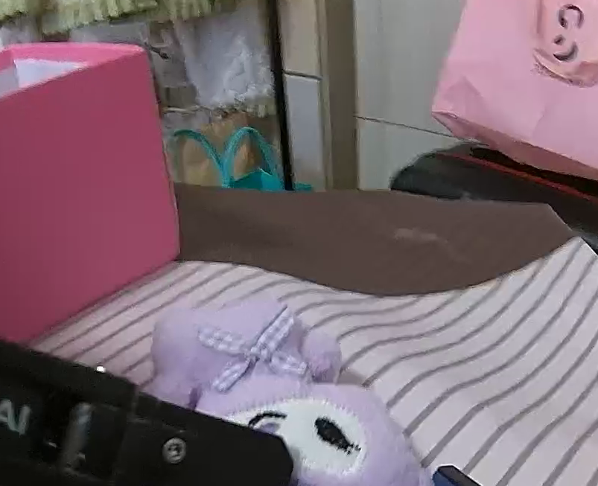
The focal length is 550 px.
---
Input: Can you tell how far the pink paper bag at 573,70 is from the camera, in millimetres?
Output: 600 millimetres
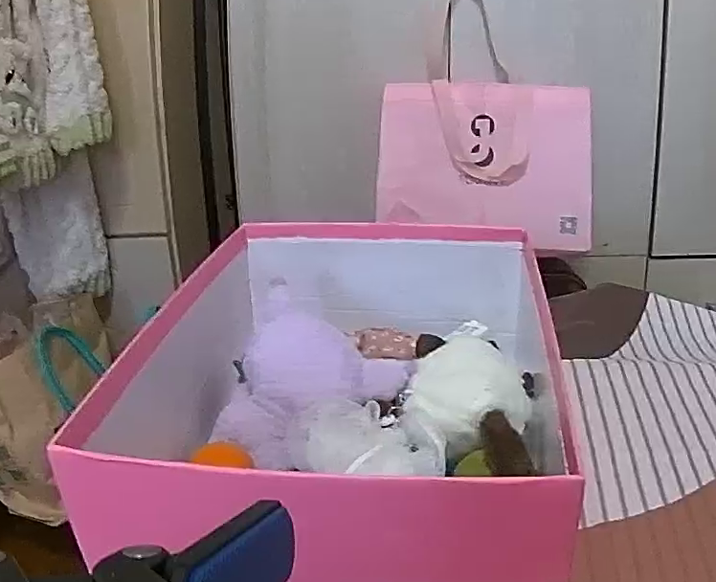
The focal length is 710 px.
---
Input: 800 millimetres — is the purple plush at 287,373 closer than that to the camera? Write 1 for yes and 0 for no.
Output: 1
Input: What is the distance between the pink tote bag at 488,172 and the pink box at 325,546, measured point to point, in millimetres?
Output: 842 millimetres
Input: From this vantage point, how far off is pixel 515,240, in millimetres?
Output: 481 millimetres
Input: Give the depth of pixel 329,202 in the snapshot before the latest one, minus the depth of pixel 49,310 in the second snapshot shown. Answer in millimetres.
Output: -822 millimetres
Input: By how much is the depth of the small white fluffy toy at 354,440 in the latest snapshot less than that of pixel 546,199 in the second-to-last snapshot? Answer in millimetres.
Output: 293 millimetres
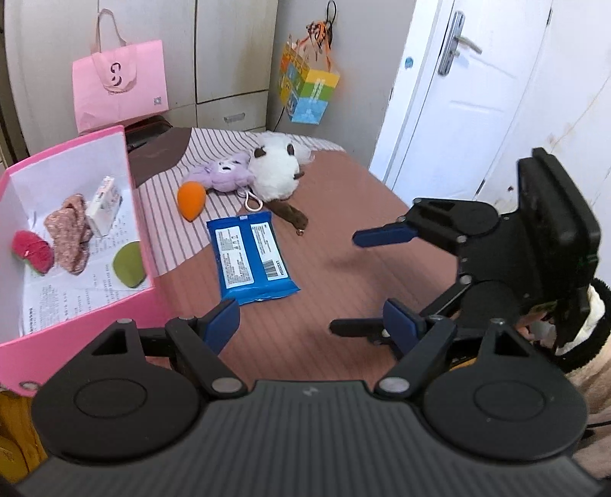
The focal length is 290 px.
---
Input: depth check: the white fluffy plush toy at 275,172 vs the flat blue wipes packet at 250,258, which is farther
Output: the white fluffy plush toy
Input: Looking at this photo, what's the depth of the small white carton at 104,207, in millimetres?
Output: 302 millimetres
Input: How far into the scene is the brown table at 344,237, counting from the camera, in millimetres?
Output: 381 millimetres
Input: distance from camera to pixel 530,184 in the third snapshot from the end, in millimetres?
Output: 664 millimetres
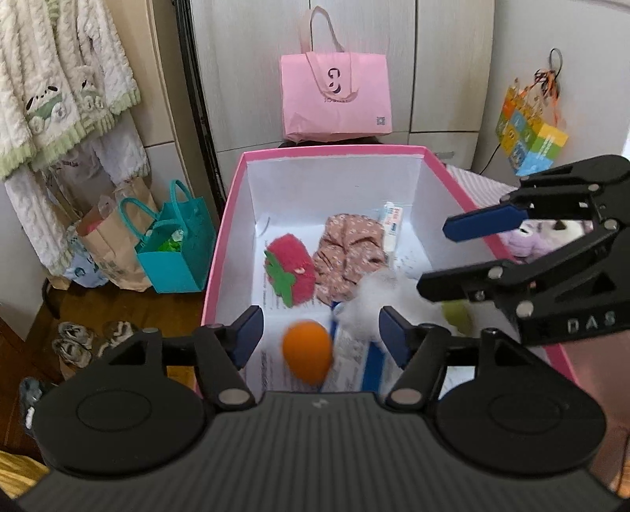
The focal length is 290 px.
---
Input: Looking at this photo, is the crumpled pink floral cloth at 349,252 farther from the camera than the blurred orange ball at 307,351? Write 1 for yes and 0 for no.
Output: 1
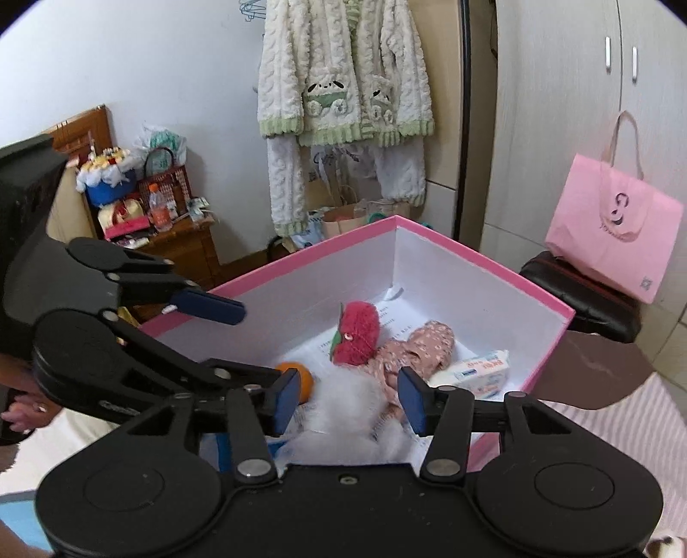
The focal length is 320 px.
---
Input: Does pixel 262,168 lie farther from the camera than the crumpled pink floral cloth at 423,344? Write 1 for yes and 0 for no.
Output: 1
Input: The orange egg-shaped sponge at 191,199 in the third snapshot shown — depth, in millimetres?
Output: 345 millimetres
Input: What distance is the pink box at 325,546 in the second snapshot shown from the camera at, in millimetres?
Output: 247 millimetres
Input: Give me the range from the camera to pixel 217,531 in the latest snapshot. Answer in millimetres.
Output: 39 millimetres
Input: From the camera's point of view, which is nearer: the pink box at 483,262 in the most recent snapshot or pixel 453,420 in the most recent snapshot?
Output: pixel 453,420 in the most recent snapshot
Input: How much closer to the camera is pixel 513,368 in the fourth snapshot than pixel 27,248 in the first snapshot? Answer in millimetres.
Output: 157 millimetres
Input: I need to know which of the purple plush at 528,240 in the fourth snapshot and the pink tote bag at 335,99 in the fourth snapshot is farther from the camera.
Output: the pink tote bag
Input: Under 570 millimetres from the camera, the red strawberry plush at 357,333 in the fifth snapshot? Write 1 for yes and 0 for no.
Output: 1
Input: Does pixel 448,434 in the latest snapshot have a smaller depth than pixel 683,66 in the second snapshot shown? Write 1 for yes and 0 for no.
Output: 1
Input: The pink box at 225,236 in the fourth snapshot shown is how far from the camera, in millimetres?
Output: 206 millimetres
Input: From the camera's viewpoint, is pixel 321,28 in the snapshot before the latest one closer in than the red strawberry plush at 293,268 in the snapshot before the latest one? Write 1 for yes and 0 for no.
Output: 0
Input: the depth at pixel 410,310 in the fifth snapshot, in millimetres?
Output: 366 millimetres
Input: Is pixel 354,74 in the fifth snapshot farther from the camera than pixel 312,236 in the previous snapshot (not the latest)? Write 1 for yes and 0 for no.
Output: 1
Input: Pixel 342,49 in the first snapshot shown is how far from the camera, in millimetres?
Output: 1158 millimetres
